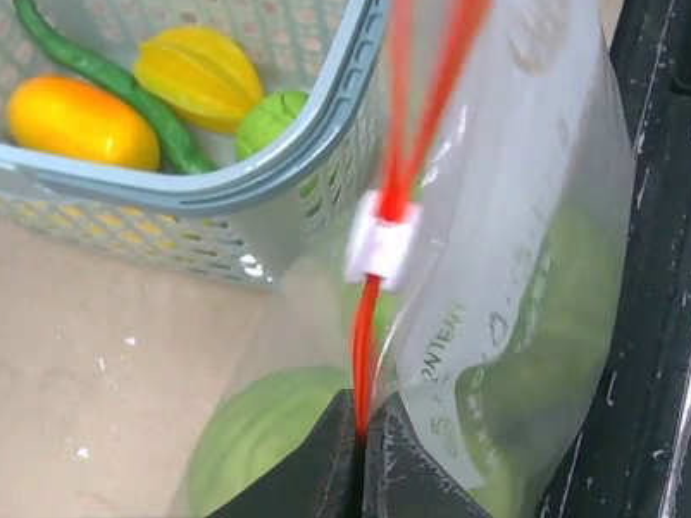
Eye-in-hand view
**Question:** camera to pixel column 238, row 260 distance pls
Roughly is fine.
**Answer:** Pixel column 238, row 260 has a depth from the camera of 14 in.

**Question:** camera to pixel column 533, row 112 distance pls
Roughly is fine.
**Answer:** Pixel column 533, row 112 has a depth from the camera of 7 in.

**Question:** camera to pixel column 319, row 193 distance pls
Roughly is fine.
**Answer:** Pixel column 319, row 193 has a depth from the camera of 13 in.

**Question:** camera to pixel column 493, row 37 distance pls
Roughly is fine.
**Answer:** Pixel column 493, row 37 has a depth from the camera of 6 in.

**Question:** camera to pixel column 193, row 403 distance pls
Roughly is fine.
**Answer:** Pixel column 193, row 403 has a depth from the camera of 16 in.

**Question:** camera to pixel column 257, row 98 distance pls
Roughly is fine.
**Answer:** Pixel column 257, row 98 has a depth from the camera of 18 in.

